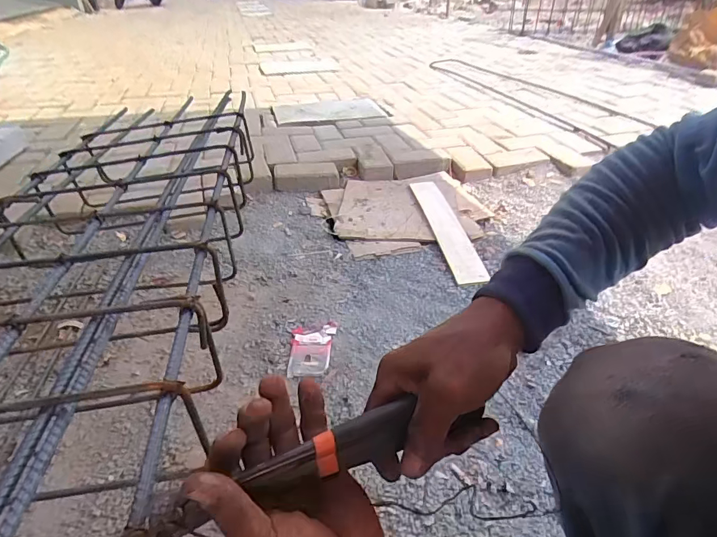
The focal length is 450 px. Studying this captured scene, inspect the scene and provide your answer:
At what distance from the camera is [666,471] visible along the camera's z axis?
22.6cm

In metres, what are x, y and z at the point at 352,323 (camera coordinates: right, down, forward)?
(-0.012, 0.114, 0.917)

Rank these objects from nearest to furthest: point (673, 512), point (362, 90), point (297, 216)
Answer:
point (673, 512) < point (297, 216) < point (362, 90)

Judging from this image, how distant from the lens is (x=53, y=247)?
1.134 meters

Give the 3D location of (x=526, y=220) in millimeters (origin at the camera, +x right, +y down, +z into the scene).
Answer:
(483, -139, 1279)

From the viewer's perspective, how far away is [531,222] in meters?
1.276

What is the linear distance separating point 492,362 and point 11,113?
96.32 inches

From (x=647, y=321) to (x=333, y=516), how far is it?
2.911 ft

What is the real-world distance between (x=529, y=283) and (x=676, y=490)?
5.34 inches

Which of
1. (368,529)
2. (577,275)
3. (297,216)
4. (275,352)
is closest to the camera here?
(368,529)

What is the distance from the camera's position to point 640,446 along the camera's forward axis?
0.234 metres

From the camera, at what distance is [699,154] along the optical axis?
1.002ft

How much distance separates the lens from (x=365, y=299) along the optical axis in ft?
3.233

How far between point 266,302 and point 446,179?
2.567ft

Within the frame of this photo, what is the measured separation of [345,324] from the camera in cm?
91.5

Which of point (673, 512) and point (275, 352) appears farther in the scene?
point (275, 352)

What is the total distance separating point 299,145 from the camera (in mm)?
1661

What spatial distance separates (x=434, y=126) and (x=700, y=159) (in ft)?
5.481

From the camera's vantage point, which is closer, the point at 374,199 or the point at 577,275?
the point at 577,275

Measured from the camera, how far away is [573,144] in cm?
164.9

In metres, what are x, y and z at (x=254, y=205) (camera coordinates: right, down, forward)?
(-0.320, -0.195, 1.371)

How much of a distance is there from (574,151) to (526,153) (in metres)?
0.180
